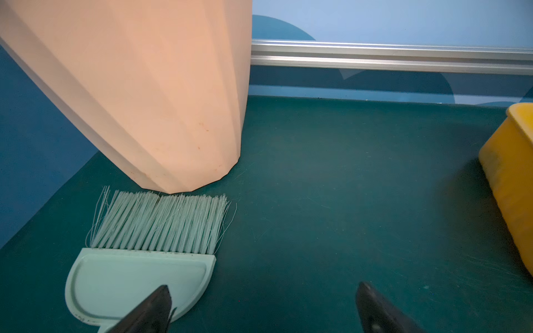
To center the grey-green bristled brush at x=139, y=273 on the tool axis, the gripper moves 0.100 m left and 0.044 m down.
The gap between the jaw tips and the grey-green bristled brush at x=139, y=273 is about 0.115 m.
